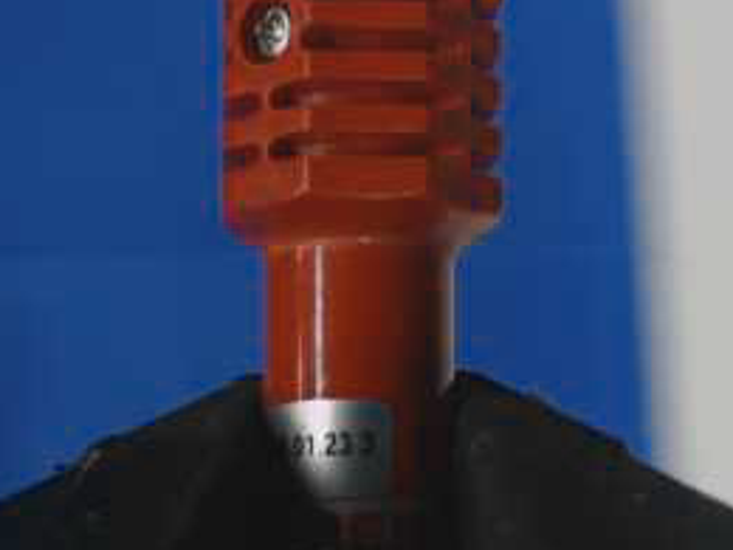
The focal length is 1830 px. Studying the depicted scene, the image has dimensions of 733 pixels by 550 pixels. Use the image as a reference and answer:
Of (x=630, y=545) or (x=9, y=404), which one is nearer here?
(x=630, y=545)

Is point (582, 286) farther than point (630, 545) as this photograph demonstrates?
Yes

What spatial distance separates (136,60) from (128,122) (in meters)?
0.012

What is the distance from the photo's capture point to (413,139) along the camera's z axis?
5.84 inches

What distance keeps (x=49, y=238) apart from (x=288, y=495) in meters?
0.175

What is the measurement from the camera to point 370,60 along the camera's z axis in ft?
0.487

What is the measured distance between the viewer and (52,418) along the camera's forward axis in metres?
0.305

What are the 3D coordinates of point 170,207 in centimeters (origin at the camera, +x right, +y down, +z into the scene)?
(-3.3, -1.1, 31.3)

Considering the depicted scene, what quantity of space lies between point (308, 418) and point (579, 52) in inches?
6.74

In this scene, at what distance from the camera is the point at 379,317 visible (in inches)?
5.87

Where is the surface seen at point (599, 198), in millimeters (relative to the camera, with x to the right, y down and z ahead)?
(38, -12, 299)

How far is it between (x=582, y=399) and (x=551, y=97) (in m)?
0.052

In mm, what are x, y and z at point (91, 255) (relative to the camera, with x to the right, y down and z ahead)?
(-47, -3, 313)

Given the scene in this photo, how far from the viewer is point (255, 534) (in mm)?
146

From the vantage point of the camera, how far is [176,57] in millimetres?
321

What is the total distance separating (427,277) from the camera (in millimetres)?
152

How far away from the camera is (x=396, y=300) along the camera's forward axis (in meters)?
0.150

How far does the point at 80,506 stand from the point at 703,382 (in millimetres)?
190

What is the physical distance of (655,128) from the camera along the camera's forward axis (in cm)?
29.9
